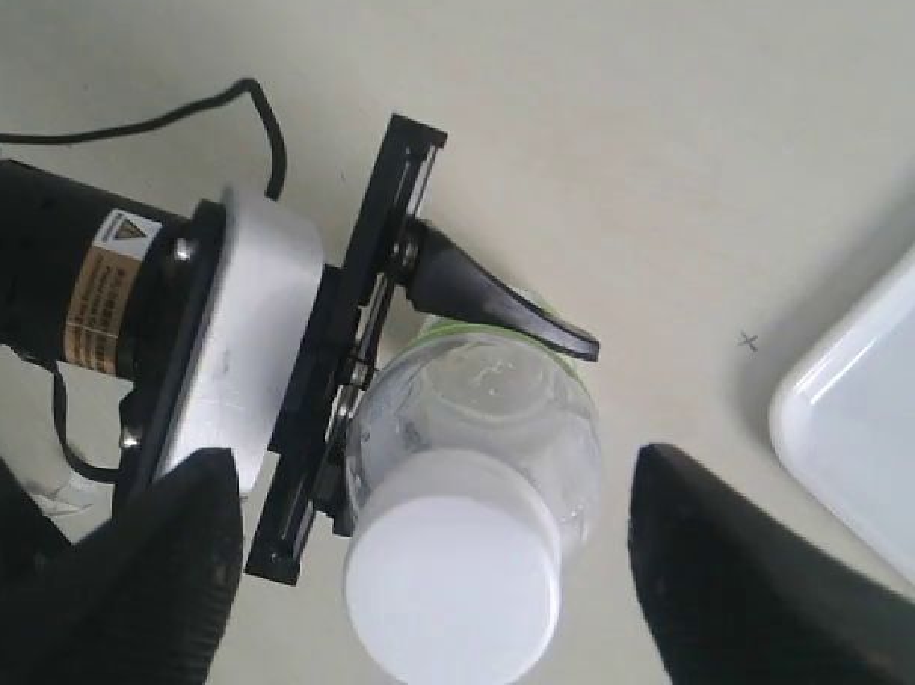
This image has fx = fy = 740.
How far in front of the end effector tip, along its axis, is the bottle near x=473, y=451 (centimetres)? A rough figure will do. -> ~3 centimetres.
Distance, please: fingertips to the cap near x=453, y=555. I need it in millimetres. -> ~19 millimetres.
